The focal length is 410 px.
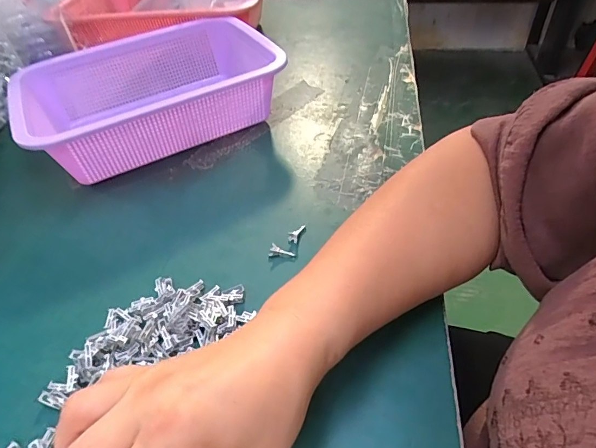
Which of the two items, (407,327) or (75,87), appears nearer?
(407,327)

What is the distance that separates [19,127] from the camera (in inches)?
14.27

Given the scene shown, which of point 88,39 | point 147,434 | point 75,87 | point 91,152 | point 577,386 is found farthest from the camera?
point 88,39

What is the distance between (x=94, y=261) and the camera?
343 mm

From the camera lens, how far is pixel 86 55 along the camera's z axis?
47.9 centimetres

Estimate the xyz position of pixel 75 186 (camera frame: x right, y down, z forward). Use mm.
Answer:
(-224, -37, 418)

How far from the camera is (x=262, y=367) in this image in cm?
18.7

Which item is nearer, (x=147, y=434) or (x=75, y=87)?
(x=147, y=434)

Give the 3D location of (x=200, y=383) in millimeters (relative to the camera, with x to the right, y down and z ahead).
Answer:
(-41, 68, 175)

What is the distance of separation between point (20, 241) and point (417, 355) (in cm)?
35.1

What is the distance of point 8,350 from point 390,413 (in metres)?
0.264

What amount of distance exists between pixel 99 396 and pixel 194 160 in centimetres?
28.3

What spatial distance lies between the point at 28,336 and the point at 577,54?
2.698 meters

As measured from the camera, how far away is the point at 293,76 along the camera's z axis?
1.788 feet

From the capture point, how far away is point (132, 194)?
0.401 m

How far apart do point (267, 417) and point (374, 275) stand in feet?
0.315

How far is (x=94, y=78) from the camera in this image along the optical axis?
493mm

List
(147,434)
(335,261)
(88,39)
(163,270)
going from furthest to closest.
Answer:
(88,39)
(163,270)
(335,261)
(147,434)

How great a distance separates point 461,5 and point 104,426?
234.5cm

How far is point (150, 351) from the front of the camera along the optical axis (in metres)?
0.273

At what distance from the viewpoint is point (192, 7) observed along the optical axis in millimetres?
527

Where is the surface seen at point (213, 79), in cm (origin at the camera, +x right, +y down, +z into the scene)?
(-11.1, -18.9, 54.1)

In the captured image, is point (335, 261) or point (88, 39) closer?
point (335, 261)
